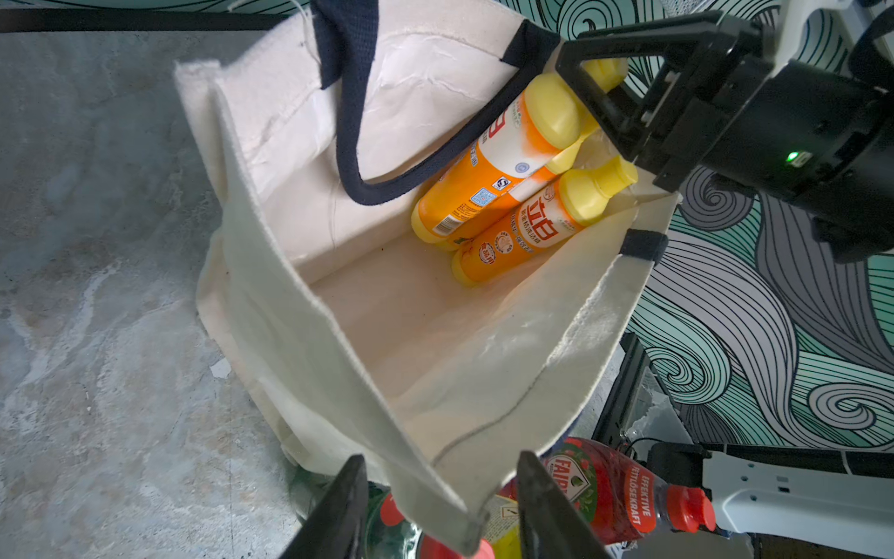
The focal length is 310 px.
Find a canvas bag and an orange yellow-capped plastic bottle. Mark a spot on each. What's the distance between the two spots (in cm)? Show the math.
Canvas bag: at (302, 294), depth ≈ 8.8 cm
Orange yellow-capped plastic bottle: at (566, 206), depth ≈ 29.3 cm
Gap in the image plane ≈ 17.2 cm
Depth gap = 29.3 - 8.8 = 20.5 cm
Total distance = √(gap in the image plane² + depth gap²) = √(17.2² + 20.5²) = 26.8 cm
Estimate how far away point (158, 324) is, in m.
0.254
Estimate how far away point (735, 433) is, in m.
0.652
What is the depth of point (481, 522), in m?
0.088
